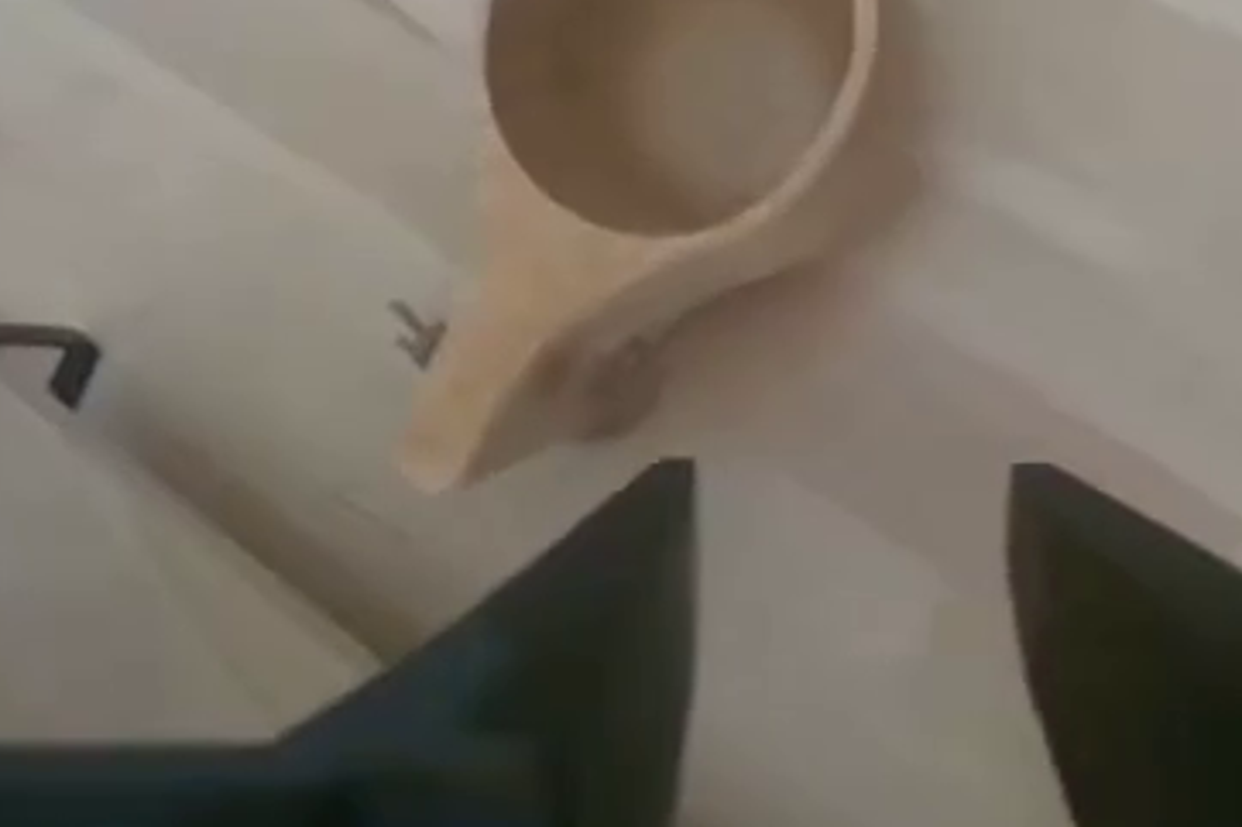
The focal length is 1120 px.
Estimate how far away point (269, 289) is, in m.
0.322
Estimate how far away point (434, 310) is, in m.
0.307
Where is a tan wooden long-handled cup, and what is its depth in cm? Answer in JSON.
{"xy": [681, 18], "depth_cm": 28.6}
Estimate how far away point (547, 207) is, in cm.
22.9
